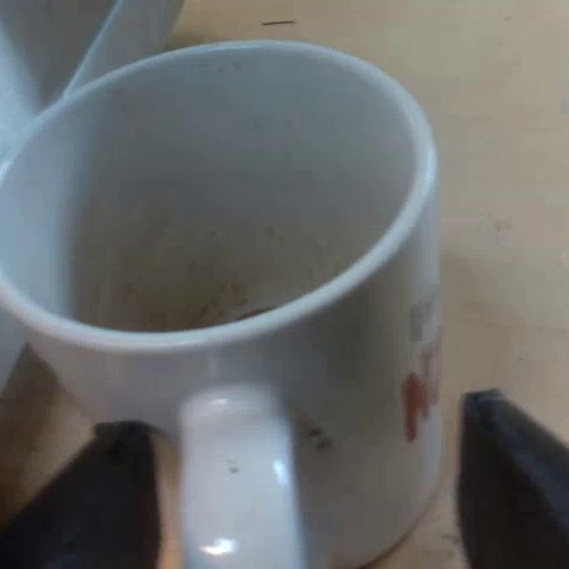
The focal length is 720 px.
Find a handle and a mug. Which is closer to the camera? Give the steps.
Handle: pixel (240, 510), depth ≈ 10.1 cm
Mug: pixel (206, 231), depth ≈ 18.4 cm
Comparison: 10.1 < 18.4
Closer: handle
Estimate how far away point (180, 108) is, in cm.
16.2
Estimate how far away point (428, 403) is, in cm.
15.2
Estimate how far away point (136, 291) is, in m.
0.177
